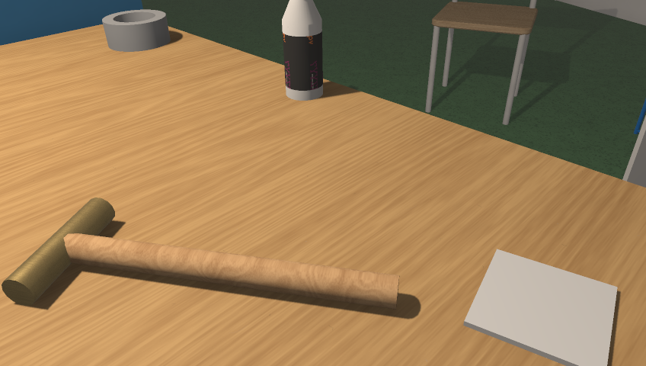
1. I'd like the distance from the camera to point (519, 181). (Unit: cm)
around 51.9 cm
2. what depth is point (573, 282) at
(Unit: cm)
around 38.7 cm
3. Depth reading at the tile at (545, 310)? (Unit: cm)
around 36.3 cm
